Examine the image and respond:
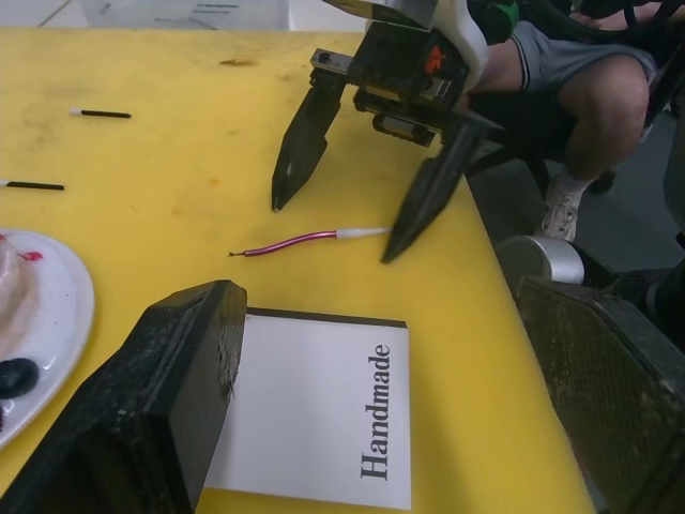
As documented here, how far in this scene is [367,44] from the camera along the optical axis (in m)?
0.20

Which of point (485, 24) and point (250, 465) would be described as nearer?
point (250, 465)

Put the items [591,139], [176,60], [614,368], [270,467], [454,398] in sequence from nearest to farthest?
[614,368] < [270,467] < [454,398] < [176,60] < [591,139]

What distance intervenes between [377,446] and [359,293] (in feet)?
0.23

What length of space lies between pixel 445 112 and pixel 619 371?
0.16 metres

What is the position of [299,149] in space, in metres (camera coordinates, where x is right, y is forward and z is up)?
(-0.024, 0.224, 0.056)

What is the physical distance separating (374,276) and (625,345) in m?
0.13

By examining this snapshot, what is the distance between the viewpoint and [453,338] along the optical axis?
17.1 cm

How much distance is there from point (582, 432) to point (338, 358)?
0.09m

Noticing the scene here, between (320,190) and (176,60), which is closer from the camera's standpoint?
(320,190)

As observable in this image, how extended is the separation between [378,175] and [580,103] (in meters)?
0.96

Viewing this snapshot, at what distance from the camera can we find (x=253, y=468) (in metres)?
0.13

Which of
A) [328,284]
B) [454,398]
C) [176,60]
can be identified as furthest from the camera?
[176,60]

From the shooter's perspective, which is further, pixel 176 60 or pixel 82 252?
pixel 176 60

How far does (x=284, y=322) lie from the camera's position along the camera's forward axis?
0.17 m

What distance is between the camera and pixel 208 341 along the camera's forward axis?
7.1 centimetres

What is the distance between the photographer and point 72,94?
11.94 inches

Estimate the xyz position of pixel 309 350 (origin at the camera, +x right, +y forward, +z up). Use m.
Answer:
(-0.013, 0.156, -0.036)

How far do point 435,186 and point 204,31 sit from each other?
0.32 meters

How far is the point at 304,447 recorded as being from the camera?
131 mm

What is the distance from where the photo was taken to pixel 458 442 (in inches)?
5.59

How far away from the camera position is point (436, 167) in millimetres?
193

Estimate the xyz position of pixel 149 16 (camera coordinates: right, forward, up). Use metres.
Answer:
(-0.200, 0.424, 0.242)
